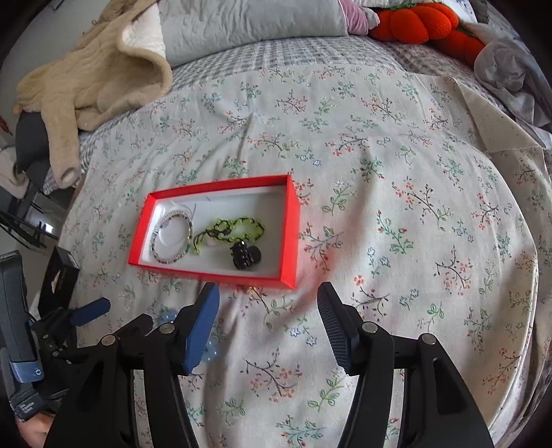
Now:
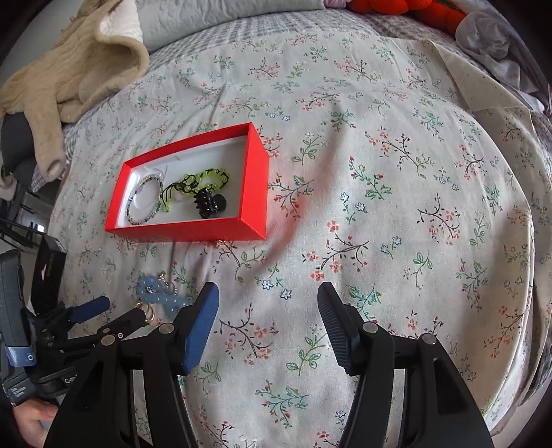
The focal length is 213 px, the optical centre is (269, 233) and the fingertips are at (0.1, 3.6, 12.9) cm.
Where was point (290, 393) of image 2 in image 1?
[308, 425]
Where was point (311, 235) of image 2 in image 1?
[338, 288]
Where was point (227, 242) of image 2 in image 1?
[257, 289]
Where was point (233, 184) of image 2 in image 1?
[268, 237]
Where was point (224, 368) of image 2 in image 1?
[249, 404]
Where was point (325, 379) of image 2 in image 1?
[340, 414]
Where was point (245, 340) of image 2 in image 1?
[270, 380]
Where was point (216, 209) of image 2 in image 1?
[252, 262]
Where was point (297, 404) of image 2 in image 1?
[313, 434]
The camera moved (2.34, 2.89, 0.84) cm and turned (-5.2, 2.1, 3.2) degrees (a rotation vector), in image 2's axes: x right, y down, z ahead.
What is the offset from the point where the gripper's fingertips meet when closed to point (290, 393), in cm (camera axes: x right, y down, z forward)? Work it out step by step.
Same point in image 1: (308, 425)
Lens distortion: too large to triangulate
Estimated depth ≈ 14.4 cm
Right of the camera ≈ 1.7 cm
Down from the camera ≈ 13.8 cm
Offset = (right, down, depth) − fingertips = (1.7, 13.8, 14.4) − (0.1, 3.6, 12.9) = (1.6, 10.2, 1.5) cm
Between the fingers? no
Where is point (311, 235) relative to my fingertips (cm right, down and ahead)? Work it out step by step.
Same point in image 1: (338, 288)
Lens distortion: too large to triangulate
Estimated depth ≈ 18.2 cm
Right of the camera = (x − centre x) × depth ÷ focal length = (311 − 269) × 18.2 ÷ 213 = 3.6 cm
Down from the camera = (y − centre y) × depth ÷ focal length = (235 − 233) × 18.2 ÷ 213 = 0.2 cm
Offset = (right, down, depth) − fingertips = (3.6, 0.2, 18.2) − (0.1, 3.6, 12.9) = (3.5, -3.4, 5.3) cm
Between the fingers? no
